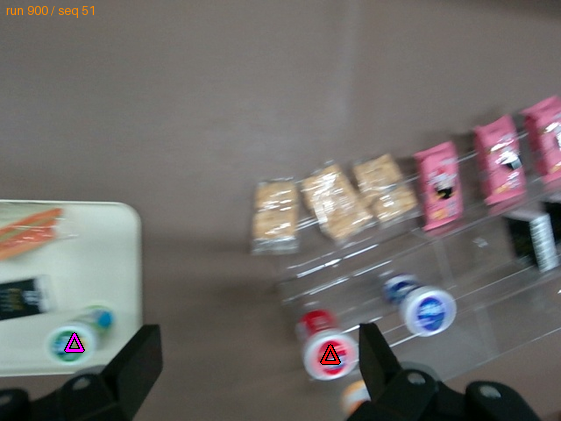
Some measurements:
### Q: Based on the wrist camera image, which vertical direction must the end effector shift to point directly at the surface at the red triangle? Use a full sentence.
To aim directly at the surface at the red triangle, the end effector must shift, in its own camera frame, down.

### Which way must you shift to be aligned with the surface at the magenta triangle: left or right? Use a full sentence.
From the hand's current position, the surface at the magenta triangle is to the left.

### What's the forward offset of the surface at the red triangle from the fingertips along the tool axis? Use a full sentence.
In the pointing direction, the distance still to close between the jaws and the surface at the red triangle is 21.8 cm.

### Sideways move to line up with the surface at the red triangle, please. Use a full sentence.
The TCP must translate sideways to align with the surface at the red triangle, by 6.2 cm to the right.

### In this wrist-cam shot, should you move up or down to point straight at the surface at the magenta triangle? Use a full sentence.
In the camera picture, the jaws need to travel toward the surface at the magenta triangle by going down.

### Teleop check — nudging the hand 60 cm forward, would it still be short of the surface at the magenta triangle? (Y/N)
N

